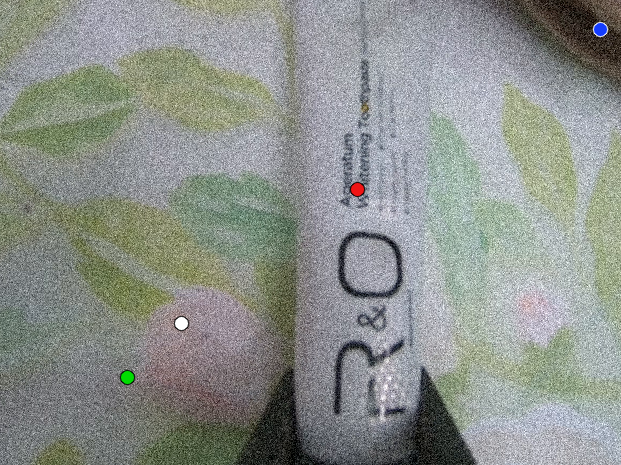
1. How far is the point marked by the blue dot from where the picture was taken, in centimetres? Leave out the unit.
9.4
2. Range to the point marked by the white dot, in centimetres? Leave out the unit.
10.4
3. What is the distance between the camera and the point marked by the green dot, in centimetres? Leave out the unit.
10.5
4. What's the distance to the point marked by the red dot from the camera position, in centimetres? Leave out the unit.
8.5
